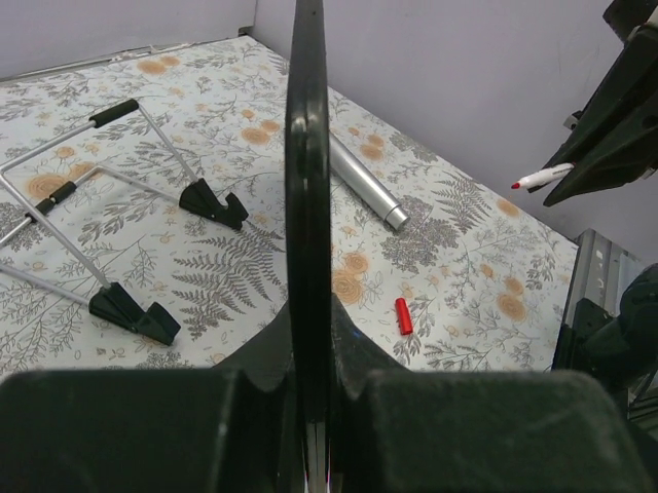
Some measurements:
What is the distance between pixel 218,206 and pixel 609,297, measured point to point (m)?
0.551 m.
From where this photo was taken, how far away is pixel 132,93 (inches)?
21.4 in.
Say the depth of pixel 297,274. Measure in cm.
7.1 cm.
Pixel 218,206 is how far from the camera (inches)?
16.7 in.
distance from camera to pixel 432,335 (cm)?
42.5 cm.
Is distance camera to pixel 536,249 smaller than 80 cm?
Yes.
